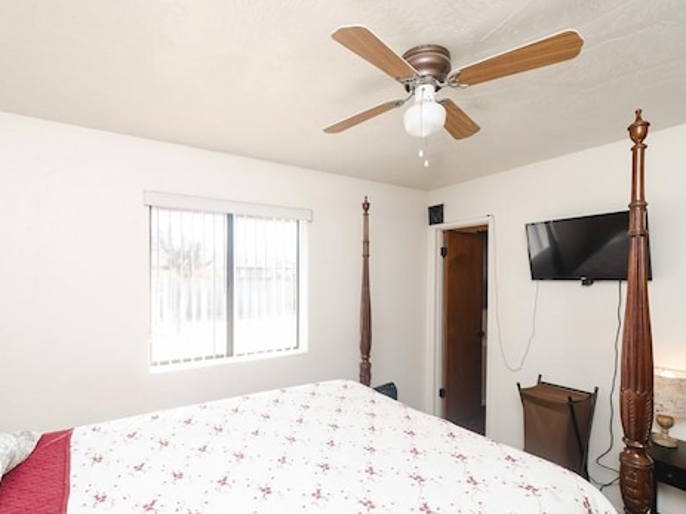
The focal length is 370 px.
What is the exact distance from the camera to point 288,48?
150 cm

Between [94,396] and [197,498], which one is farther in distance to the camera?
[94,396]

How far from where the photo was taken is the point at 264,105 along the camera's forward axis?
200cm

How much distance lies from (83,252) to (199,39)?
5.13ft

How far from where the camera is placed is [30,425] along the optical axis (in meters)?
2.04

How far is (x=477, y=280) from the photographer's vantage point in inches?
160

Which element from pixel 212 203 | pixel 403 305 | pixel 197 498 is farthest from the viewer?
pixel 403 305

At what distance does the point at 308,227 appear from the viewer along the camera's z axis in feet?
10.4

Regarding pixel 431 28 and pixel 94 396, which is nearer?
pixel 431 28

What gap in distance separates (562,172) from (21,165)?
3572 mm

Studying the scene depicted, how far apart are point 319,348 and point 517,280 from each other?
178cm

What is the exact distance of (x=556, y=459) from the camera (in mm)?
2439

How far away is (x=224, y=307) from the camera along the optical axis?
9.34 ft

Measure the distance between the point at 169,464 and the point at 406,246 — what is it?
2889 millimetres

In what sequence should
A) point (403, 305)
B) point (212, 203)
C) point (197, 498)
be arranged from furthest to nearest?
point (403, 305), point (212, 203), point (197, 498)

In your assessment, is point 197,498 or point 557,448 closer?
point 197,498

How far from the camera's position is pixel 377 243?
11.6 ft

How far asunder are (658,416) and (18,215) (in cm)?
380

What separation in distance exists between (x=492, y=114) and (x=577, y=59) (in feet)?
1.79

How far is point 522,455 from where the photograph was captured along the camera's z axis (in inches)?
56.6

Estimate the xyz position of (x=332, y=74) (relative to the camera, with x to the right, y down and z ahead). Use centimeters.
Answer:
(-5, -80, 169)

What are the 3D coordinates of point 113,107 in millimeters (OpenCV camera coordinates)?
(-1247, -805, 2028)

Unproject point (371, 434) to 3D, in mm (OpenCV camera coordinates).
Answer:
(125, 798, 1600)
